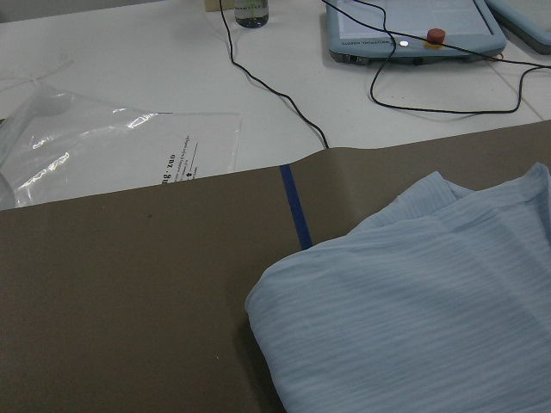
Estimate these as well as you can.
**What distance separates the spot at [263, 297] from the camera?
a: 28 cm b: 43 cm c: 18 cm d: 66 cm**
a

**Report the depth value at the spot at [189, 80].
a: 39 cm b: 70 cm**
b

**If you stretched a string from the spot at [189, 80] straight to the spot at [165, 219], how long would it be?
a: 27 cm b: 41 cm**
b

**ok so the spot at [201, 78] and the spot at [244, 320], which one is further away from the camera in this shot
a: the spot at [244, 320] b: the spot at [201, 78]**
b

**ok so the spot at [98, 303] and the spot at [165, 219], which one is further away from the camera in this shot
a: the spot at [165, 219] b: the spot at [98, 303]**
a

